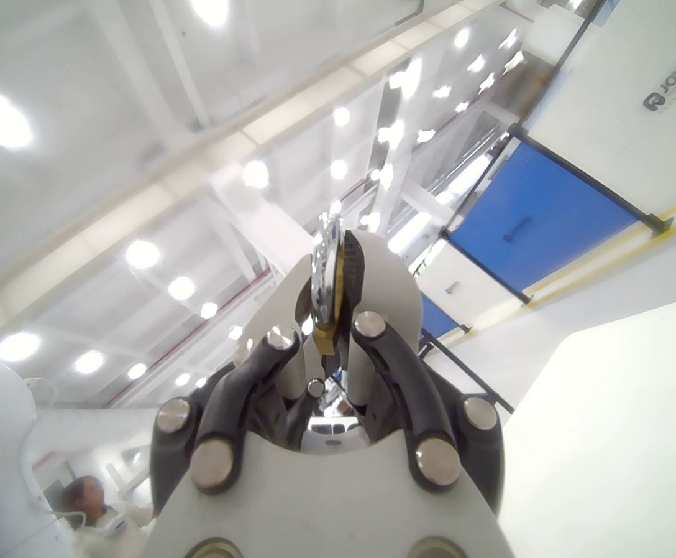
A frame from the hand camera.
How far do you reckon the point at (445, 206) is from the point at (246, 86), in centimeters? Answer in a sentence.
A straight line from the point at (445, 206) to the point at (246, 86) would be 462.0 cm long.
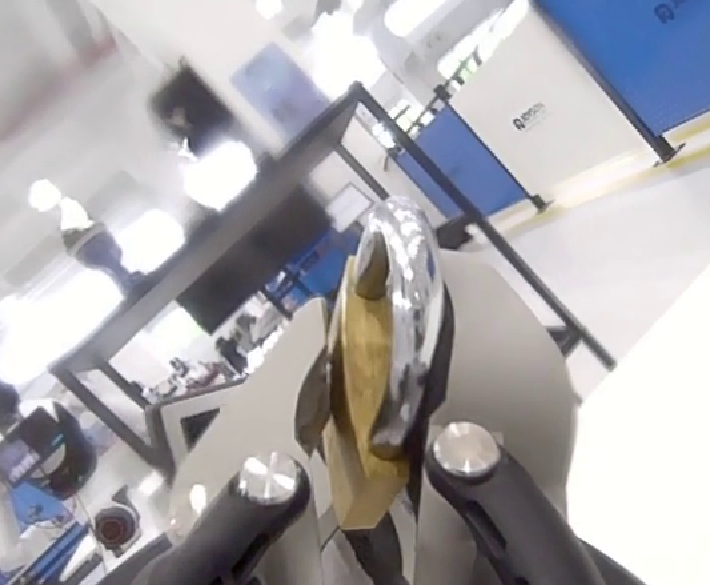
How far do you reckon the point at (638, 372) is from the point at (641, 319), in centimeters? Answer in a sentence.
A straight line from the point at (638, 372) to the point at (641, 319) would be 189.1 cm long.
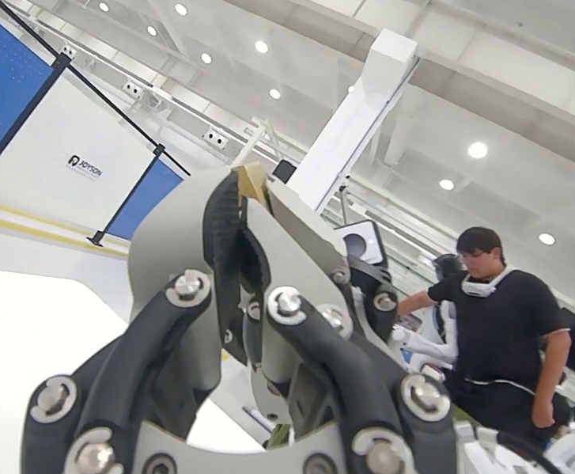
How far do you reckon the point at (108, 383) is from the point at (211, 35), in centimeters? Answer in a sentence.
A straight line from the point at (108, 383) to the point at (211, 35) would be 751.4 cm long.
